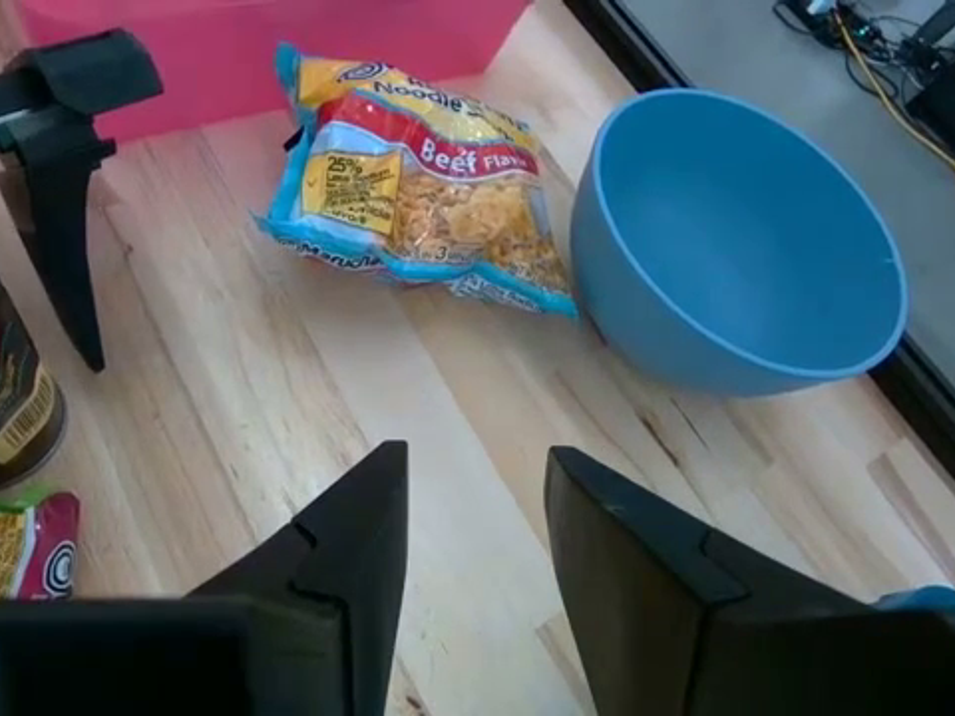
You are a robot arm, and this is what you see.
- Bucketing x into two bins where bin 0 is the left half, which does the blue bowl seen at (741, 279) fall in, column 0 or column 1?
a) column 1 b) column 0
- a
- If x were measured rightward from the left edge, which of the blue bowl seen at (741, 279) and the image centre would have the higher x, the object or the centre?
a) the object b) the centre
- a
